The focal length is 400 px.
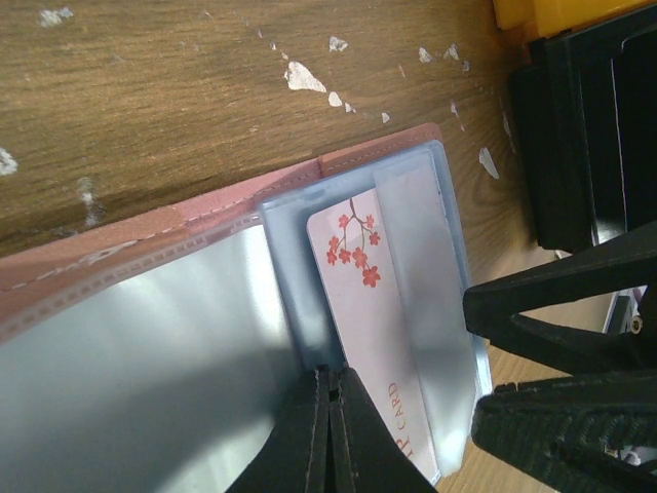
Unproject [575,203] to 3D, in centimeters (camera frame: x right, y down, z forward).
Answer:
(12.0, -2.3, 19.3)

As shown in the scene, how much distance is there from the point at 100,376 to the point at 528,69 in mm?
214

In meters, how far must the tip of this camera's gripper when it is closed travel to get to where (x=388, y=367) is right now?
0.017

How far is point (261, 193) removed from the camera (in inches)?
3.40

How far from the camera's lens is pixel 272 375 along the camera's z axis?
85mm

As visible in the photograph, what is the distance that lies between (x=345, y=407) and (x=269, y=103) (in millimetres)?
68

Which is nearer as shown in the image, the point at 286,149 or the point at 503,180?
the point at 286,149

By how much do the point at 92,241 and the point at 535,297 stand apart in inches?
4.44

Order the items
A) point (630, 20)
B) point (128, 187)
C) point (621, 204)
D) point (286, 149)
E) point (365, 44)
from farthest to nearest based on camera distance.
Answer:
1. point (621, 204)
2. point (630, 20)
3. point (365, 44)
4. point (286, 149)
5. point (128, 187)

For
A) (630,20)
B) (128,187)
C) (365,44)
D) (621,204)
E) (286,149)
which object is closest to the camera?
(128,187)

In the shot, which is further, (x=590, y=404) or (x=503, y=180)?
(x=503, y=180)

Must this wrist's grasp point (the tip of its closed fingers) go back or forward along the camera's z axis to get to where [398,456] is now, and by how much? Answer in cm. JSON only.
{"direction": "back", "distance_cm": 3.8}

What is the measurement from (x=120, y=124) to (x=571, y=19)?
0.177 m

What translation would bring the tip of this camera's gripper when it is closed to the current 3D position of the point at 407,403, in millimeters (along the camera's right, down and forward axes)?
(21, 7, 13)

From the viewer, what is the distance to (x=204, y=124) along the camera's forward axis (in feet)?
0.266

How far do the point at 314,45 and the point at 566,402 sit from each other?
0.332 feet

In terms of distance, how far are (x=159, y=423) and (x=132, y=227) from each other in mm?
33

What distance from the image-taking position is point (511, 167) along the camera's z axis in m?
0.207

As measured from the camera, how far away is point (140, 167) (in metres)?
0.071

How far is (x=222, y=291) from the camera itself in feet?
0.252

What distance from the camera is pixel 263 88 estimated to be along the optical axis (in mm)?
92

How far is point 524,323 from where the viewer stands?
0.412ft

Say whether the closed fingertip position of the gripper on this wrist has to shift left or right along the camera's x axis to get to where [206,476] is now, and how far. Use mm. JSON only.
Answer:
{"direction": "left", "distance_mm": 23}

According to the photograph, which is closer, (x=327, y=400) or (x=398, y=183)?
(x=327, y=400)

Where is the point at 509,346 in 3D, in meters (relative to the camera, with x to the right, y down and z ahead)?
(0.058, 0.031, 0.128)

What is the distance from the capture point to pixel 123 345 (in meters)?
0.064

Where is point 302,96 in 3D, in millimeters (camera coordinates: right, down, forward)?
(-6, -39, 101)
